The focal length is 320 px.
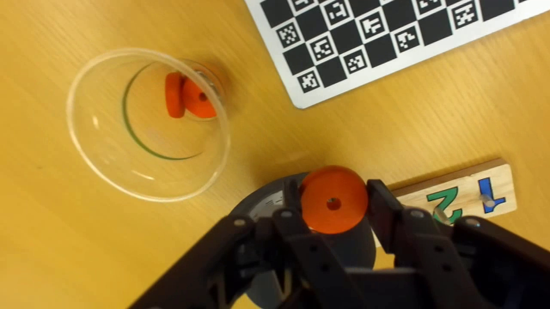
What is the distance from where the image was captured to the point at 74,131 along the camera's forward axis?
184mm

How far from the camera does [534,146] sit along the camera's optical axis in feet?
0.913

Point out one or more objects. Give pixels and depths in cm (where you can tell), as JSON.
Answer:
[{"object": "glass cup", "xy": [103, 141]}, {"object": "orange disc", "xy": [341, 195], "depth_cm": 16.0}]

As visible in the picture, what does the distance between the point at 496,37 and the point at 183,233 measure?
1.140ft

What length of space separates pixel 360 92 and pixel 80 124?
0.689ft

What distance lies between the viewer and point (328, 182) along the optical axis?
15.9cm

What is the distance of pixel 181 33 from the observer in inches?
10.25

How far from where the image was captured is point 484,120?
272 millimetres

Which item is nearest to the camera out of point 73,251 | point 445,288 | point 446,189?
point 445,288

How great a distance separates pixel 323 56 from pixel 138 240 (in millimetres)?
292

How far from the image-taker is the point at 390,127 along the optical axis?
0.282 metres

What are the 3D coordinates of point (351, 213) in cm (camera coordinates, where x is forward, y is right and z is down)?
(16.4, 3.9, 3.0)

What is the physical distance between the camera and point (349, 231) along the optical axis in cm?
22.7

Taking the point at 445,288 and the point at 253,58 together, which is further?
the point at 253,58

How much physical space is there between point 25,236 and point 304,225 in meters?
0.413

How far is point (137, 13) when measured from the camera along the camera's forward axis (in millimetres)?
257

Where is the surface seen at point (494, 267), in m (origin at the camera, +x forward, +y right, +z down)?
(0.109, 0.076, 0.039)

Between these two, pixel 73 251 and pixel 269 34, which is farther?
pixel 73 251
